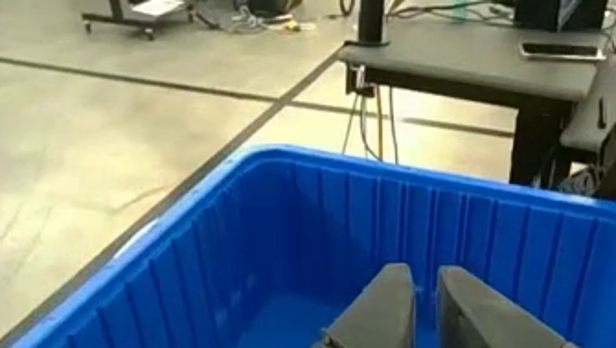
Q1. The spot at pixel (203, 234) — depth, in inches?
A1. 23.1 inches from the camera.

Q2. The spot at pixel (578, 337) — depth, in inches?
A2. 23.3 inches from the camera.

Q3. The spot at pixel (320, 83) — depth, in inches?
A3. 135.6 inches from the camera.

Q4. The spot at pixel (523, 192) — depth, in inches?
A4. 22.0 inches from the camera.

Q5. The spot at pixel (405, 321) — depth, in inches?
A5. 3.2 inches from the camera.

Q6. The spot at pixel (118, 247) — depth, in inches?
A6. 86.0 inches from the camera.

